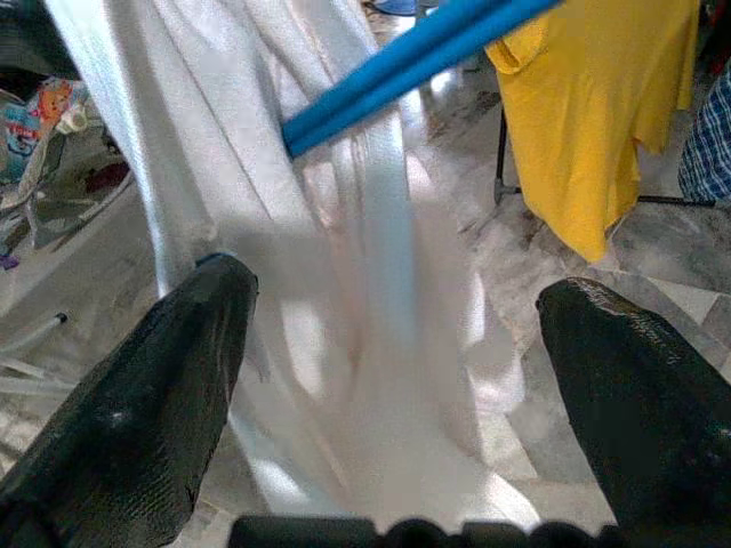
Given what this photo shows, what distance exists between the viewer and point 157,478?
63 mm

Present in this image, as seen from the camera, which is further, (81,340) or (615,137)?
(81,340)

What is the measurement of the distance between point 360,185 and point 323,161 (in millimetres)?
12

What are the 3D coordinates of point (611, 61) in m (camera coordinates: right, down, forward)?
(0.343, -0.288, 0.638)

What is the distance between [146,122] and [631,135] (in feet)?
2.754

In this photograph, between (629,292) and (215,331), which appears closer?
(215,331)

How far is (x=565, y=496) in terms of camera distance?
709 millimetres

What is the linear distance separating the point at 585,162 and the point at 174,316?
771 millimetres

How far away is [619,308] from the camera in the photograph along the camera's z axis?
0.081m

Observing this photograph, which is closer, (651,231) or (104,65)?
(104,65)

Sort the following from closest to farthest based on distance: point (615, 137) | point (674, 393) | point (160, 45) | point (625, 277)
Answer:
point (674, 393), point (160, 45), point (615, 137), point (625, 277)

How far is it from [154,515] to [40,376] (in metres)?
1.209

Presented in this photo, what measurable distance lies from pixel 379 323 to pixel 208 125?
2.91 inches

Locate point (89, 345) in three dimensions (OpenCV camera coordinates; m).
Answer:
(-0.641, 0.180, 1.079)

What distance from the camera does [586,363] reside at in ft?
0.272

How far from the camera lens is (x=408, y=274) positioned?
0.456 feet

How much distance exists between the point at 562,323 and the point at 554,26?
59.0 centimetres

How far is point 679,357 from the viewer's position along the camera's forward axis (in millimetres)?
68

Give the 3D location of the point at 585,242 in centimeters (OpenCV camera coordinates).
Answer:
(39.4, -4.6, 82.2)

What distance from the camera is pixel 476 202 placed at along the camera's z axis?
116.4 cm

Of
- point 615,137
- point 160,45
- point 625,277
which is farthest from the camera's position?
point 625,277

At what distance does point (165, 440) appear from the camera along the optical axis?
0.063 m

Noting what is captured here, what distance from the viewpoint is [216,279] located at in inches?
3.34
